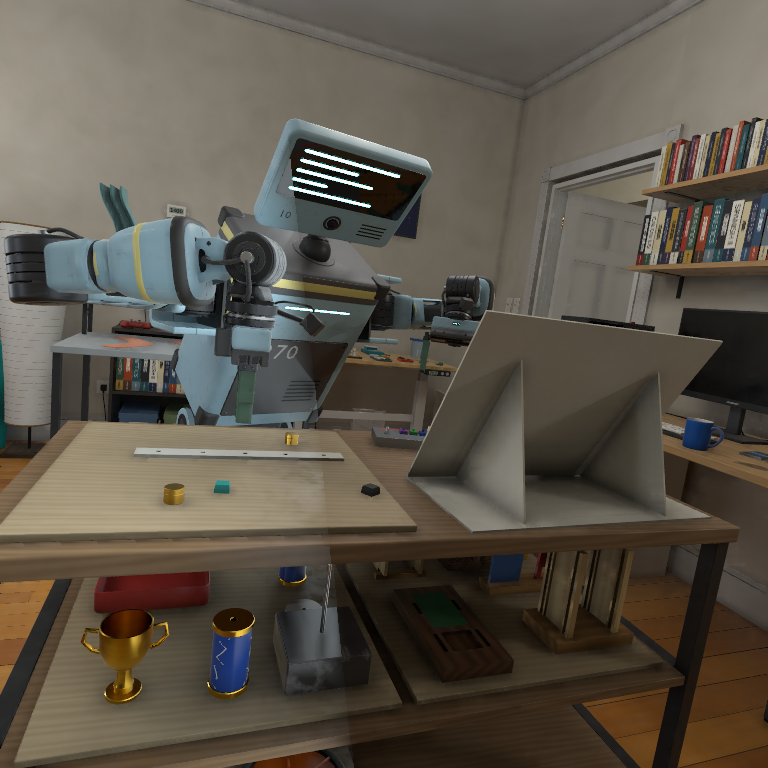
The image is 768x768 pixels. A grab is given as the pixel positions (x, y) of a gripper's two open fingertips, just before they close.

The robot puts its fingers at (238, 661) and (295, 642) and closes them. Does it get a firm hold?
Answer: No

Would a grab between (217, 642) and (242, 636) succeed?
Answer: No

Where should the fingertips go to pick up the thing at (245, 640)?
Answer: [[201, 643], [261, 641]]

